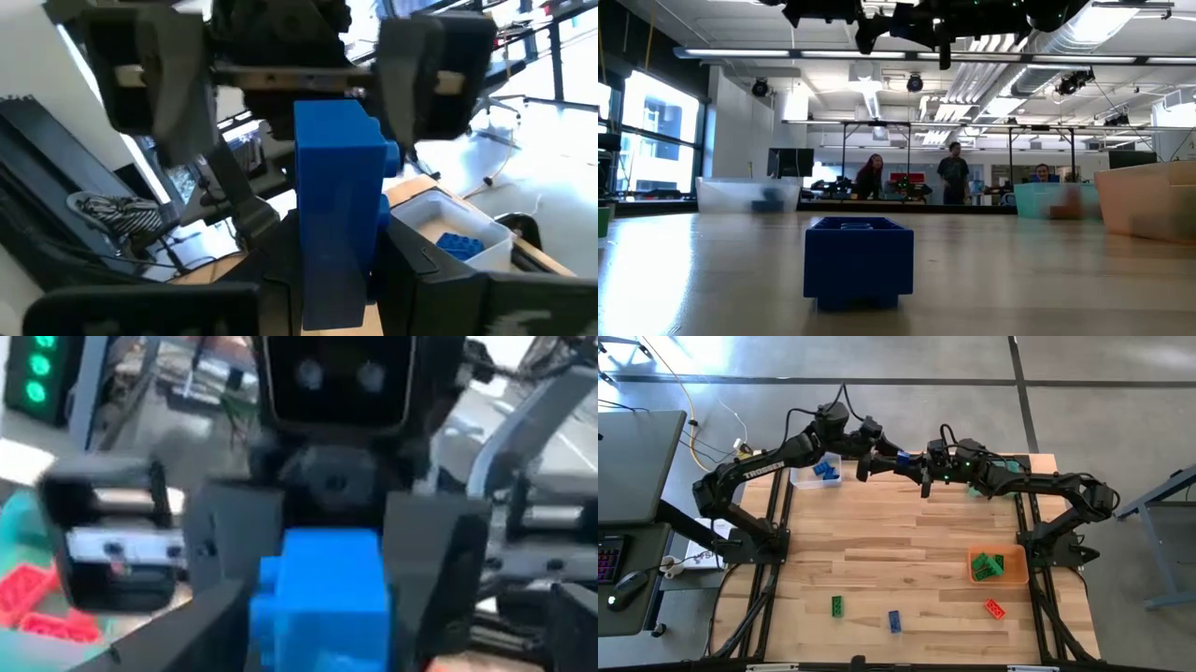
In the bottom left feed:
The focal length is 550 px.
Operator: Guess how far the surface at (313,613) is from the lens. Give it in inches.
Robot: 3.7 inches.
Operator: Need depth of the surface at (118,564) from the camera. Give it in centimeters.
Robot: 23.0 centimeters.
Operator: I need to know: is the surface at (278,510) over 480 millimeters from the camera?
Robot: No.
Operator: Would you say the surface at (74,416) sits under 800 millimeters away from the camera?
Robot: No.
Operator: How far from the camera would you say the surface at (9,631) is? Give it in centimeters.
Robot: 44.7 centimeters.
